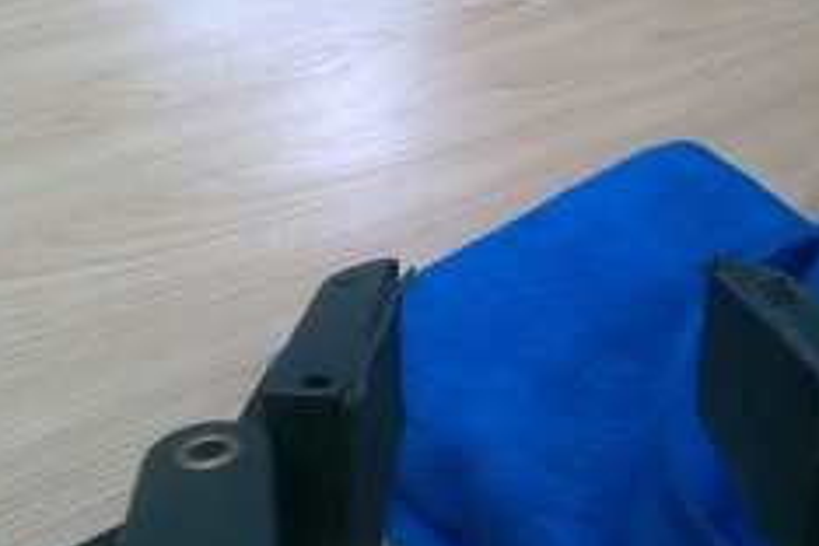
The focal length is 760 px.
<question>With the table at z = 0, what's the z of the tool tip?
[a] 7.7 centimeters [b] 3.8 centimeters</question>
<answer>a</answer>
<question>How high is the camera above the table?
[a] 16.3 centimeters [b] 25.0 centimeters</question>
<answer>a</answer>
